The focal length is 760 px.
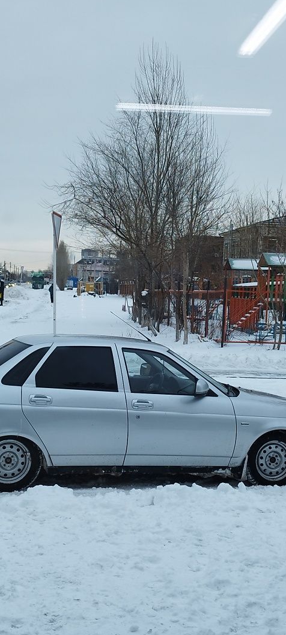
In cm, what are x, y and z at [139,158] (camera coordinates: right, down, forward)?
(-15, -561, 2733)

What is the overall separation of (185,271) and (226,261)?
43.1 ft

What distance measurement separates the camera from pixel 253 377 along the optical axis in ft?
51.8

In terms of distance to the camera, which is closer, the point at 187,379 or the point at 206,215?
the point at 187,379

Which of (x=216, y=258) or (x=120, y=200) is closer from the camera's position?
(x=120, y=200)

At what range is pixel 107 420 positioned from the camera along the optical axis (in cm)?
657

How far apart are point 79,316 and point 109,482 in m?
30.9

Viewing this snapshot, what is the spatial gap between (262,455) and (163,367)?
3.94ft

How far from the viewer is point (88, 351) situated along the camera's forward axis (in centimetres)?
698

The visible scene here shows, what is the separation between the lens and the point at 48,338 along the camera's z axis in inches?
283

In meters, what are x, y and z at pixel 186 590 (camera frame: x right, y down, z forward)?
(0.26, 1.61, 4.44)

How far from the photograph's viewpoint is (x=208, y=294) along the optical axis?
26108 mm

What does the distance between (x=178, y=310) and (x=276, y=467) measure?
19.4 m

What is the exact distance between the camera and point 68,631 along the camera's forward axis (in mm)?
3906

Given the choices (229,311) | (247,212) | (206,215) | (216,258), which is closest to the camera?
(206,215)

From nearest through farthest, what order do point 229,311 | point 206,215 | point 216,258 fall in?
point 206,215 → point 229,311 → point 216,258

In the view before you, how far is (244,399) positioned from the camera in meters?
6.96

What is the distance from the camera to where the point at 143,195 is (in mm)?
26974

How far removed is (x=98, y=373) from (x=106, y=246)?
25310 mm

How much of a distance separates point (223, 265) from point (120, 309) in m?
19.9

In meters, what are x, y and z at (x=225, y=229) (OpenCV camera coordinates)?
(3.14, -3.33, 29.46)

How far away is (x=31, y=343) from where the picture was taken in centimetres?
704

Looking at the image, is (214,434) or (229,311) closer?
(214,434)
